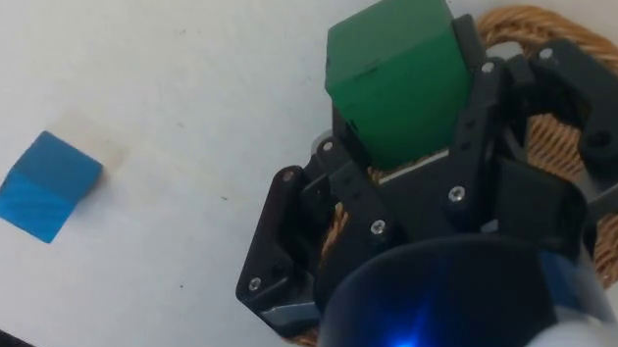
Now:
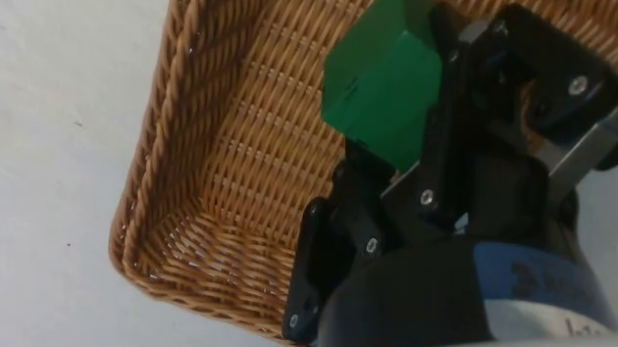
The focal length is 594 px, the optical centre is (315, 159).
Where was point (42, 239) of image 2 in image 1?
[158, 281]
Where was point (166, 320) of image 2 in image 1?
[250, 346]
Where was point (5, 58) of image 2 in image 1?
[174, 147]
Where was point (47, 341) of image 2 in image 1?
out of view
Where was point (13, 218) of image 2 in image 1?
[136, 264]
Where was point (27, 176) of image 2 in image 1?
[162, 233]
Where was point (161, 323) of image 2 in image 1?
out of view
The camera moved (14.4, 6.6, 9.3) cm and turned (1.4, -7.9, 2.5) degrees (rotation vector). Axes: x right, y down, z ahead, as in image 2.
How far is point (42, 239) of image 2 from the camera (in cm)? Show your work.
In image 1: (158, 281)
Lens distortion: small
Without the rotation = (158, 281) rotated by (-1.4, 7.9, -2.5) degrees = (248, 298)
Disparity in x = 248 - 42 = 206 px
Pixels from centre = 248 - 315 = -67 px
Depth = (focal length * move right - pixels from centre * move ahead) / disparity = (594 * 14.4 - (-67) * 9.3) / 206 = (8553.6 - (-623.1)) / 206 = 9176.7 / 206 = 44.5 cm
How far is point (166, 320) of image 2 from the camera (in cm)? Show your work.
In image 1: (250, 346)
Lens distortion: small
Without the rotation = (250, 346) rotated by (-1.4, 7.9, -2.5) degrees = (341, 362)
Disparity in x = 341 - 166 = 175 px
Pixels from centre = 341 - 315 = 26 px
Depth = (focal length * move right - pixels from centre * move ahead) / disparity = (594 * 14.4 - 26 * 9.3) / 175 = (8553.6 - 241.8) / 175 = 8311.8 / 175 = 47.5 cm
